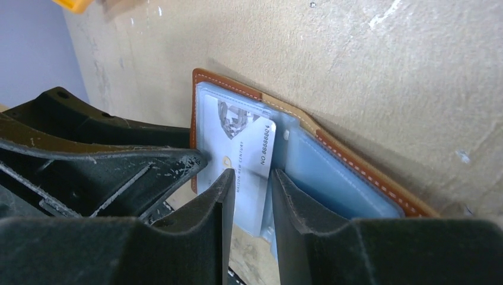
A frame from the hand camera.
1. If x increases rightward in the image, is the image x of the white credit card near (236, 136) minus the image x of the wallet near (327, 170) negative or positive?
Negative.
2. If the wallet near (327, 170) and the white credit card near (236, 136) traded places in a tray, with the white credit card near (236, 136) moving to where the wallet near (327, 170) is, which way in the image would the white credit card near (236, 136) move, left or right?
Right.
